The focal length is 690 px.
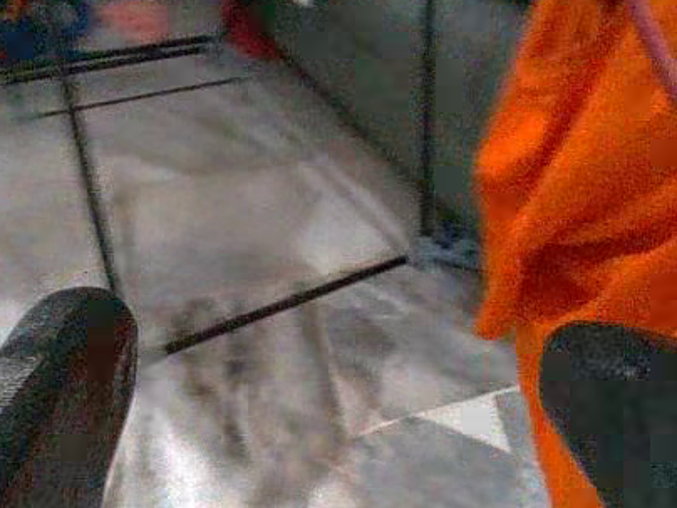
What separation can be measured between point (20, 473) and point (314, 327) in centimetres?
98.3

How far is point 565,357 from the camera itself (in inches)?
3.67

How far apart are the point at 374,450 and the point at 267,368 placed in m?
0.191

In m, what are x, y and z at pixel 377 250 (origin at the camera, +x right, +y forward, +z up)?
(0.068, 1.188, 0.005)

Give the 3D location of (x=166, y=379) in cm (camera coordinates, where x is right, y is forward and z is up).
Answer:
(-23.6, 91.9, -17.3)

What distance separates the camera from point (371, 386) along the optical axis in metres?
0.982

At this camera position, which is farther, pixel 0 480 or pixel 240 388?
pixel 240 388

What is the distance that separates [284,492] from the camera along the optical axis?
2.756 ft

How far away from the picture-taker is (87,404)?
0.076 m

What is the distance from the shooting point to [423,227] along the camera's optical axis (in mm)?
1157

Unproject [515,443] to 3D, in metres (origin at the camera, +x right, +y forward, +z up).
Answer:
(0.251, 0.961, -0.269)

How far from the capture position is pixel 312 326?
3.413 feet

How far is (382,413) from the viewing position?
3.127 feet

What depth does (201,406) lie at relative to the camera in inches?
35.49

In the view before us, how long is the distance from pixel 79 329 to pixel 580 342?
65 mm

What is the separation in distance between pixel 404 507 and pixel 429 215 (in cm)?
48.6

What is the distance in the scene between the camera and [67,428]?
7.1 cm

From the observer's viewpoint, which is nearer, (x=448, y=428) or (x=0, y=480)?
(x=0, y=480)

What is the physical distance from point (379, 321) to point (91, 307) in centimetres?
99.8

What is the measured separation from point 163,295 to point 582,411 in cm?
97.4
